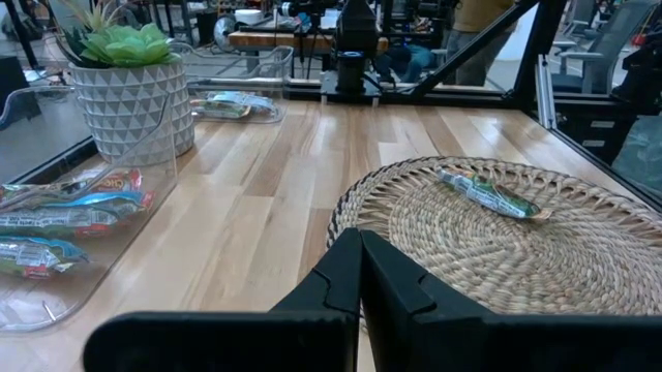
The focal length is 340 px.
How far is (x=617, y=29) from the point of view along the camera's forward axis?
8.016 ft

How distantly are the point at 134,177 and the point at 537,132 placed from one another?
2.109 ft

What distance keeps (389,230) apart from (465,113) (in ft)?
1.50

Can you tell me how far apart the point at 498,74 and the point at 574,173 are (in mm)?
380

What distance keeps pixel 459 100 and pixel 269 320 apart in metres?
0.76

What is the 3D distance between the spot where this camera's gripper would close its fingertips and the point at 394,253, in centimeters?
2.6

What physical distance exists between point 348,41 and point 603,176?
0.48 meters

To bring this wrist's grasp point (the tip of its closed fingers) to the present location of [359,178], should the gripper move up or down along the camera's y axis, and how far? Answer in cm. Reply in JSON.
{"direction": "up", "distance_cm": 3.3}

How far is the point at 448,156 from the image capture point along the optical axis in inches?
19.42

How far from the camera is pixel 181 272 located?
0.956ft

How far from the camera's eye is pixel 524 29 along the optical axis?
0.67 m

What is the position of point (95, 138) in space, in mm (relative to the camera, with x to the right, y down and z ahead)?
(-315, -66, 441)

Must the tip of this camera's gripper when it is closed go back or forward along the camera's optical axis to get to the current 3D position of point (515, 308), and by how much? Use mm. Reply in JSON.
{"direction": "forward", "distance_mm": 152}

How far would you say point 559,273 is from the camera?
0.29 meters

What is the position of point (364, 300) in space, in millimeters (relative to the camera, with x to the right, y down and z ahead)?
(9, 30, 91)

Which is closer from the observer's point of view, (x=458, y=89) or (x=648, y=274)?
(x=648, y=274)

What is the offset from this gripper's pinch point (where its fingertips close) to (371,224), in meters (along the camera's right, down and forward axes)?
(0.030, 0.019, 0.240)

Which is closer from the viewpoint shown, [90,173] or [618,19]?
[90,173]

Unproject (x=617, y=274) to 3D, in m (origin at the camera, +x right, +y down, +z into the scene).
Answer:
(0.254, 0.077, 0.297)

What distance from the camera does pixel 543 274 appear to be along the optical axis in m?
0.29

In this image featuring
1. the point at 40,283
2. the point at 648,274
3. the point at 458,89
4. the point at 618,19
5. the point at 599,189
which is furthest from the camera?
the point at 618,19

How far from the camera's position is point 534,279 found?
288mm

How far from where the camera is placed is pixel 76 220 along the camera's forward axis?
0.957 feet

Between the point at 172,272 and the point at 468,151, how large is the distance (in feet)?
1.45

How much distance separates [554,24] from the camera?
62.8 centimetres

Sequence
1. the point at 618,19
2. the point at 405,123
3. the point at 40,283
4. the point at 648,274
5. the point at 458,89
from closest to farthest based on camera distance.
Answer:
the point at 40,283, the point at 648,274, the point at 405,123, the point at 458,89, the point at 618,19

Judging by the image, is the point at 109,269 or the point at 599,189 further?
the point at 599,189
